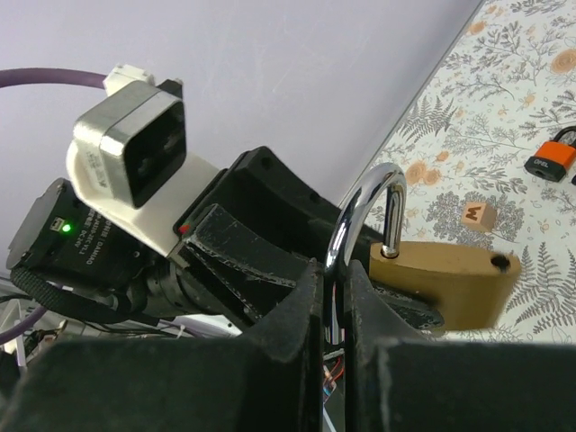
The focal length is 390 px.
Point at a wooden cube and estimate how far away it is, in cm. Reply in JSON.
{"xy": [480, 213], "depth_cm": 49.2}
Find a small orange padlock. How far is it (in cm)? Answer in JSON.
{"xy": [548, 166], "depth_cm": 46.0}
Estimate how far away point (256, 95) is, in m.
0.710
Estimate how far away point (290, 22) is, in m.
0.682
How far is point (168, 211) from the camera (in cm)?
19.4
